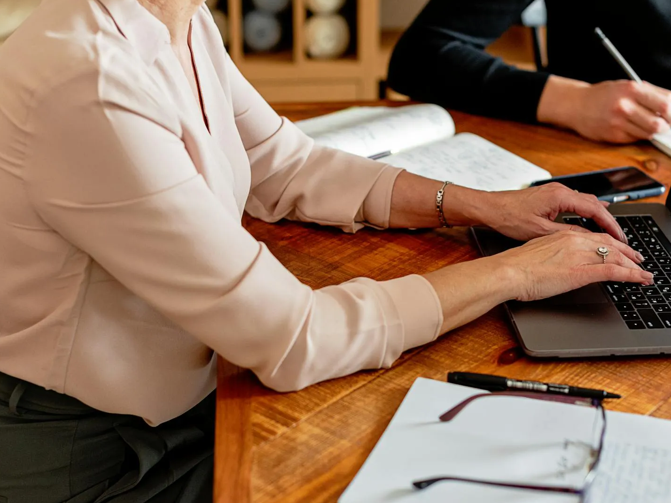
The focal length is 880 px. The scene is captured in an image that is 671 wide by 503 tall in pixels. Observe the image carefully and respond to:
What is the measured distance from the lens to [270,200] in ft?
4.12

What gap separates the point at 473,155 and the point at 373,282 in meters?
0.52

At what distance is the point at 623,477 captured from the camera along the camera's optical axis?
0.74 m

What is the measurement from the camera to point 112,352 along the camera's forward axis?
0.95 m

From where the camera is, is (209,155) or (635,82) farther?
(635,82)

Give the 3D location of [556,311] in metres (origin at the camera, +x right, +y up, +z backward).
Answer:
(0.25, -0.07, -0.99)

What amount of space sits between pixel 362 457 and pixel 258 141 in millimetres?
604

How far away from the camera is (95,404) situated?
38.8 inches

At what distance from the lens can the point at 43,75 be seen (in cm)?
82

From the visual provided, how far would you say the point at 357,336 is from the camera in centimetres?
90

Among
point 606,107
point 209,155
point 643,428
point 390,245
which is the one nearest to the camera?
point 643,428

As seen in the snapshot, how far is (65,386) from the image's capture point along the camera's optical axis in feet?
3.20

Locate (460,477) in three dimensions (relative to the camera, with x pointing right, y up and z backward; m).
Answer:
(0.11, -0.19, -0.74)

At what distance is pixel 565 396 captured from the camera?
2.77 feet

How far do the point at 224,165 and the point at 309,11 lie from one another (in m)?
1.79

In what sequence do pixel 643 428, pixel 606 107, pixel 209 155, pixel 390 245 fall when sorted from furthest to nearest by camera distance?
1. pixel 606 107
2. pixel 390 245
3. pixel 209 155
4. pixel 643 428

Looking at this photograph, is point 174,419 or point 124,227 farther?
point 174,419

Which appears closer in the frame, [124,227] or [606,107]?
[124,227]

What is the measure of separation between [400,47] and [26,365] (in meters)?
1.09

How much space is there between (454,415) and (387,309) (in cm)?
15

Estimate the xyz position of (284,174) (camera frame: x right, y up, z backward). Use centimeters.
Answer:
(-7, 11, -126)

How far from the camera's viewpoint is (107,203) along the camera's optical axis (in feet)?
2.70
